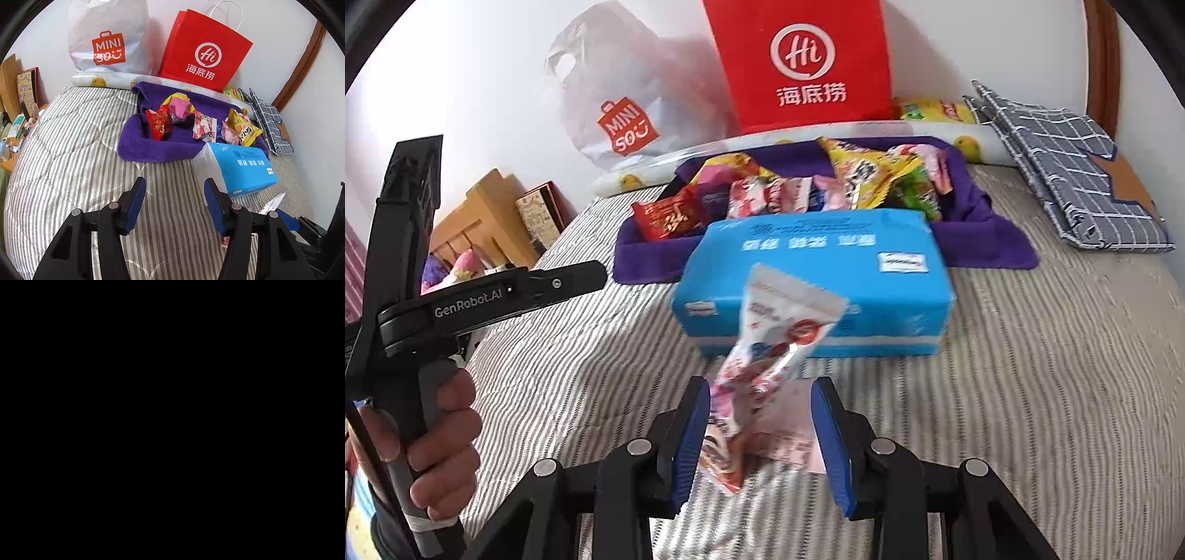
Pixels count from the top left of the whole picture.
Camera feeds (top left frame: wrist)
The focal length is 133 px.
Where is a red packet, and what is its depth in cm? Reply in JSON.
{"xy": [158, 125], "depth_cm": 20.6}
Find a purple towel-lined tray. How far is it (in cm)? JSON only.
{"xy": [138, 144], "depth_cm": 18.4}
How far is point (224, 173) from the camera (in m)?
0.165
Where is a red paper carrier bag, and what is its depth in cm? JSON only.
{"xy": [205, 49], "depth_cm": 30.8}
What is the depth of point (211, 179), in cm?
11.4
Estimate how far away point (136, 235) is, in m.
0.130
